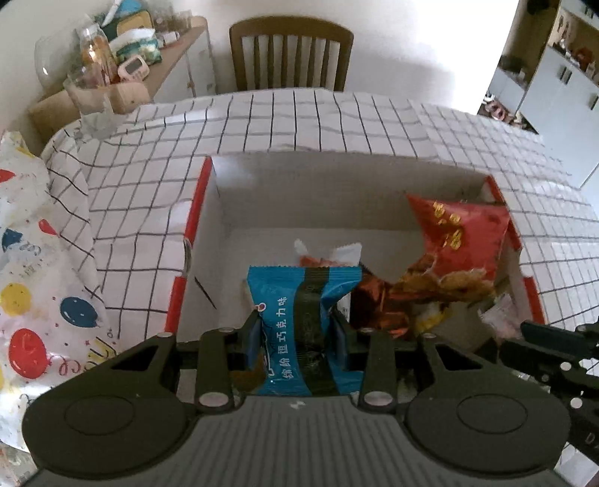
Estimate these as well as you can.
* **nearer item, the spot at (173, 185) vs the spot at (332, 285):** The spot at (332, 285).
* **depth of the spot at (131, 253):** 11.4 inches.
* **distance the spot at (332, 285) to the spot at (173, 185):** 11.7 inches.
* **estimated depth of the spot at (506, 208):** 8.0 inches.
* **the spot at (178, 99) depth:** 23.6 inches.
* **sensor-to-spot at (181, 211) distance:** 12.6 inches.
* **the spot at (93, 94) to the spot at (506, 208) dist:** 25.5 inches.
* **the spot at (93, 94) distance from viewpoint:** 14.2 inches.
